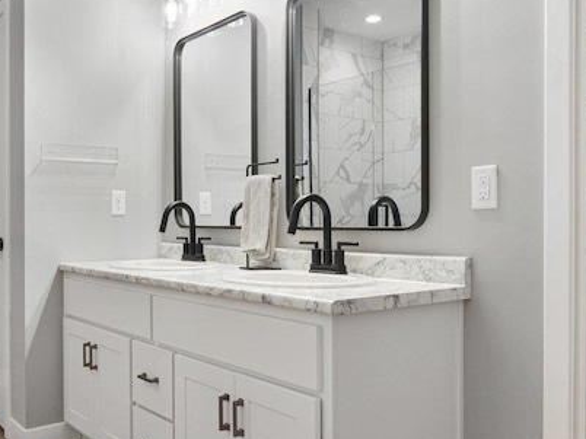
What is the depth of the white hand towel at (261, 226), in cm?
251.4
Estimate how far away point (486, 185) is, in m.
1.800
